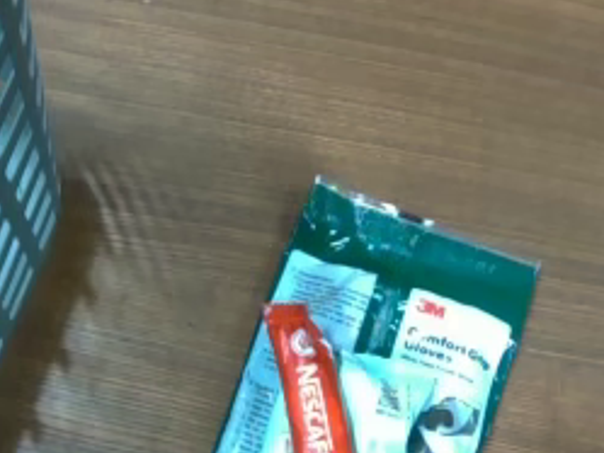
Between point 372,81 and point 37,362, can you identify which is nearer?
point 37,362

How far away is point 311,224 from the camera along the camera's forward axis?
449mm

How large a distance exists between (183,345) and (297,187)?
4.41 inches

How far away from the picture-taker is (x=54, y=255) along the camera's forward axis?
441 mm

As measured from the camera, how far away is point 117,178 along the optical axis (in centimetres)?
46.0

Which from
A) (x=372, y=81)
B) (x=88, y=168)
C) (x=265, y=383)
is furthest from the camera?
(x=372, y=81)

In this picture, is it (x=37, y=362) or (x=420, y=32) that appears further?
(x=420, y=32)

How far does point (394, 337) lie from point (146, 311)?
13.5 centimetres

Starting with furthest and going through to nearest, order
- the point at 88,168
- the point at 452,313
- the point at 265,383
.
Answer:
the point at 88,168 > the point at 452,313 > the point at 265,383

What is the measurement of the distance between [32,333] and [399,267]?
200 mm

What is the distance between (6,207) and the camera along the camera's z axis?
0.313m

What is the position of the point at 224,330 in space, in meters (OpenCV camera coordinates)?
(-0.042, 0.056, 0.433)

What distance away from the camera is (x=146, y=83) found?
483 mm

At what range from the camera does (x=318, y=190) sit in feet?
1.503

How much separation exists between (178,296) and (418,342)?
0.133m

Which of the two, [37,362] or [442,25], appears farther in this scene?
[442,25]

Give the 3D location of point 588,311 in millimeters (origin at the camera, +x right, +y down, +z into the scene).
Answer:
(166, 49, 452)

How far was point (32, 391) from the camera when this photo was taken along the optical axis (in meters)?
0.415

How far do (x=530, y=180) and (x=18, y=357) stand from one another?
310 millimetres

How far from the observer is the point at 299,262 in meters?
0.441

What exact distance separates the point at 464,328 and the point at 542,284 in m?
0.063

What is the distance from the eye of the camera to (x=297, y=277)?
17.25 inches

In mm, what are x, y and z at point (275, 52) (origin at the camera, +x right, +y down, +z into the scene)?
(-17, -111, 497)
